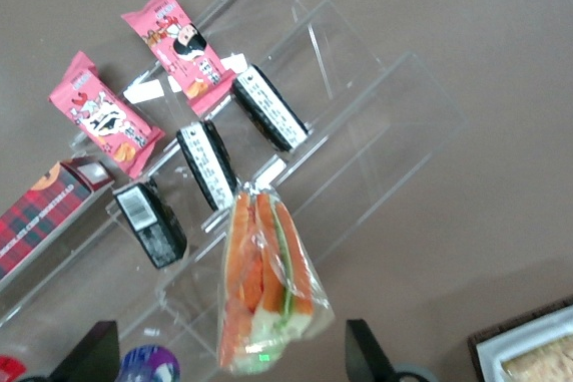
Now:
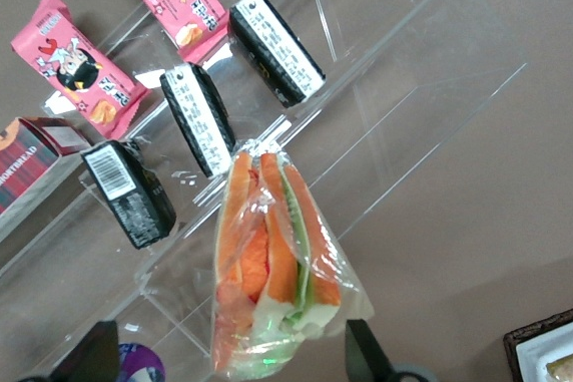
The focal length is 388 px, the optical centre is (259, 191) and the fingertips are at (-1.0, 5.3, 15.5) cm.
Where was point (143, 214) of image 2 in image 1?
[163, 241]
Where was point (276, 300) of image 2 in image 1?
[268, 311]
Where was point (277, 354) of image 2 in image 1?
[270, 352]
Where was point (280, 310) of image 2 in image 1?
[271, 318]
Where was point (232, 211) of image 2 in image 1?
[236, 243]
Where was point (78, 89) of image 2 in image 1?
[104, 134]
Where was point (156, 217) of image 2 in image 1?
[173, 243]
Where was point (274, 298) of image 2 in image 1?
[267, 309]
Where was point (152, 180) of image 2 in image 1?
[169, 213]
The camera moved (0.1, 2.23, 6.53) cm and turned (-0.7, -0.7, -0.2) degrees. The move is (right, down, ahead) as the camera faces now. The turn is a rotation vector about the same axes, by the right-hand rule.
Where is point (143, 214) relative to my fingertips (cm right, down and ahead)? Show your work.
Match in image 1: (163, 241)
Lens distortion: small
With the camera's turn undone = (163, 241) rotated by (0.7, 0.7, 0.2) degrees = (168, 236)
Parallax in x = 168 - 143 = 25 px
Pixels from centre = 168 - 259 = -91 px
Depth = (focal length × move right - pixels from centre × move ahead) / parallax = (388 × 0.1 - (-91) × 6.53) / 25 = (38.8 - (-594.23)) / 25 = 633.03 / 25 = 25.3 cm
Right of the camera = (x - centre x) × depth / focal length = (143 - 259) × 25.3 / 388 = -7.6 cm
Down from the camera = (y - centre y) × depth / focal length = (214 - 191) × 25.3 / 388 = 1.5 cm
Offset = (right, down, depth) - fingertips = (-7.6, 1.5, 25.3) - (-1.0, 5.3, 15.5) = (-6.6, -3.8, 9.8) cm
Between the fingers? no
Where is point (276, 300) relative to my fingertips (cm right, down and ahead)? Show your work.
Match in image 1: (268, 311)
Lens distortion: small
With the camera's turn undone = (268, 311) rotated by (0.7, 0.7, 0.2) degrees = (272, 306)
Parallax in y = 306 - 300 = 6 px, too small to triangulate
Estimated depth ≈ 15.1 cm
Right of the camera = (x - centre x) × depth / focal length = (276 - 259) × 15.1 / 388 = 0.7 cm
Down from the camera = (y - centre y) × depth / focal length = (300 - 191) × 15.1 / 388 = 4.2 cm
Offset = (right, down, depth) - fingertips = (0.7, 4.2, 15.1) - (-1.0, 5.3, 15.5) = (1.7, -1.1, -0.4) cm
Between the fingers? maybe
